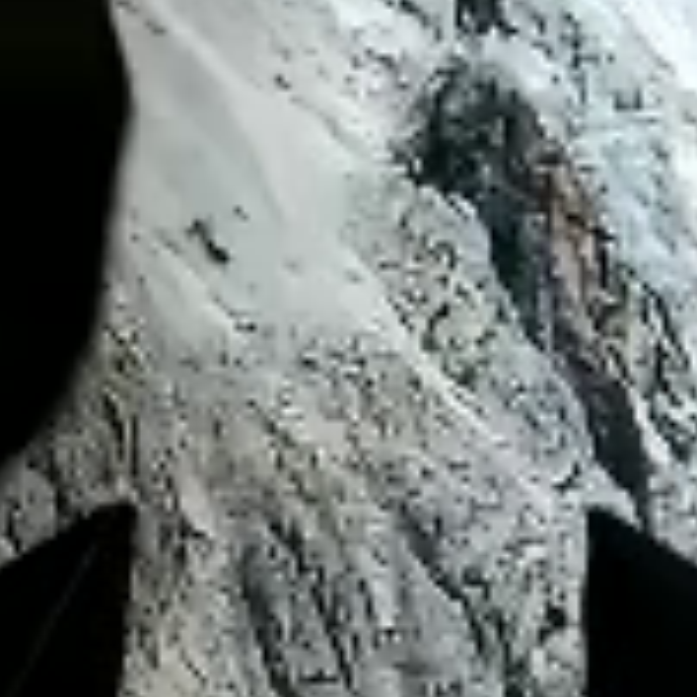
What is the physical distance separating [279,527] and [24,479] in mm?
88

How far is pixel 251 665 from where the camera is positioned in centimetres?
47.2

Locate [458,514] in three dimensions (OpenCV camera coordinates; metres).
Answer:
(0.031, 0.047, 0.448)

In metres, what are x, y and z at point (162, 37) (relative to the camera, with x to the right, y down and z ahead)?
(-0.056, -0.094, 0.477)

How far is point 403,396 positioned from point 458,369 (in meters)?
0.018

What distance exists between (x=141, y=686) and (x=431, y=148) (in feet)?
0.613

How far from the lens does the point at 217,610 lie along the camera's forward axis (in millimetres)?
476

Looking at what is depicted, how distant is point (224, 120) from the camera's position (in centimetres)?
47.1

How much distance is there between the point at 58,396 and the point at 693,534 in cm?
19.8

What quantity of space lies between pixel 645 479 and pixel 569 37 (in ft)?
0.400

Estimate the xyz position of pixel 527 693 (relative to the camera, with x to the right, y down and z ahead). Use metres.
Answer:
(0.050, 0.097, 0.443)

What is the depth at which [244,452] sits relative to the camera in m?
0.471

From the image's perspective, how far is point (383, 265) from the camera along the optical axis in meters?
0.454

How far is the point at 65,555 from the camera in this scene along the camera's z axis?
148 mm

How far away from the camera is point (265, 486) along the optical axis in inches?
18.47

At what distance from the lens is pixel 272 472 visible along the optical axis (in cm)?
46.8

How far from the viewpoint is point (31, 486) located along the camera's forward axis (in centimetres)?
49.7

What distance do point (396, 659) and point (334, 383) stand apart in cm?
8.2
